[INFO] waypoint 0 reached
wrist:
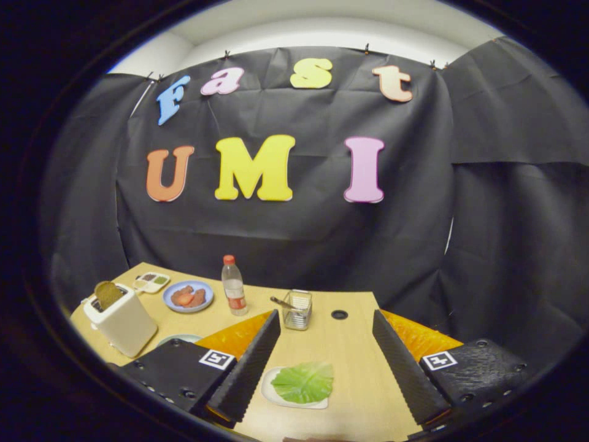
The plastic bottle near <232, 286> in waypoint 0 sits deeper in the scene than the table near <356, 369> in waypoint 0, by 20.4 centimetres.
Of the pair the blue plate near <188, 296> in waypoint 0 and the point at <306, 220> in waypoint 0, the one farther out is the point at <306, 220> in waypoint 0.
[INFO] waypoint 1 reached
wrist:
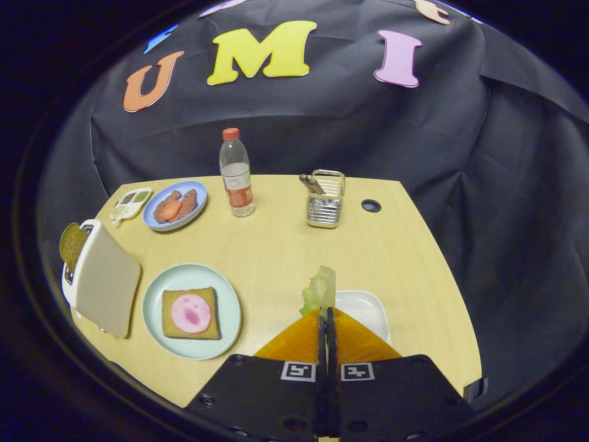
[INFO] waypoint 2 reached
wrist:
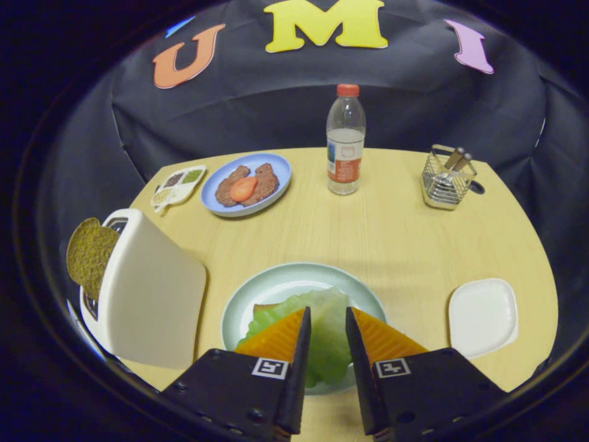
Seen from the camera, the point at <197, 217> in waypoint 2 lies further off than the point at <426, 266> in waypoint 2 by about 15.7 centimetres.
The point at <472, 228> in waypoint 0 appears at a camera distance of 52.3 centimetres.
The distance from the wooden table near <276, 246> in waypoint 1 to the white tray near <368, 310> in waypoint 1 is 23.4 centimetres.
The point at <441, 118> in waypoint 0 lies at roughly 59.2 centimetres from the camera.
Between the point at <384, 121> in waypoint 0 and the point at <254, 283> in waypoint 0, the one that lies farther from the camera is the point at <254, 283> in waypoint 0.
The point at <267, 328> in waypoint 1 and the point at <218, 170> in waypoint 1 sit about 68.7 centimetres from each other.
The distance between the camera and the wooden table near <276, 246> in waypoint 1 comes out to 41.4 centimetres.
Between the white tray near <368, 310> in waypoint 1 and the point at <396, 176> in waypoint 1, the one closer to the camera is the white tray near <368, 310> in waypoint 1.
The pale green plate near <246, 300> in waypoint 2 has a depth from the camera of 24.7 centimetres.
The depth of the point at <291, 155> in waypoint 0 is 77.4 centimetres.
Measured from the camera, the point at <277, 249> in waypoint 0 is 84.9 centimetres away.
